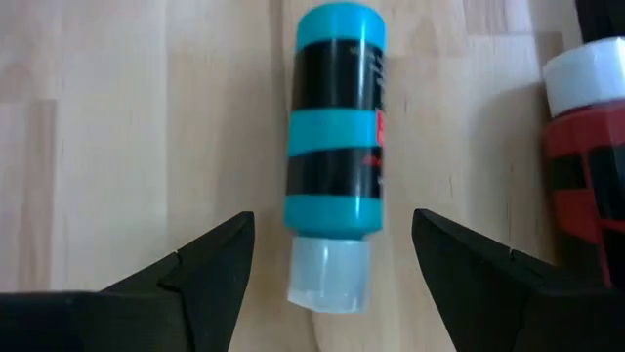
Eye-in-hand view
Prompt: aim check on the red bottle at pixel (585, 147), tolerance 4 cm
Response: no

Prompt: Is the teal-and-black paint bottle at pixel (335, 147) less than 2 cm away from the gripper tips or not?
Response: no

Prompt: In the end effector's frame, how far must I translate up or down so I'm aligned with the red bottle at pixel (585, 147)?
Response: 2.6 cm up

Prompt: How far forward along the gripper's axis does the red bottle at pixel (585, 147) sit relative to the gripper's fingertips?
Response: 1.2 cm

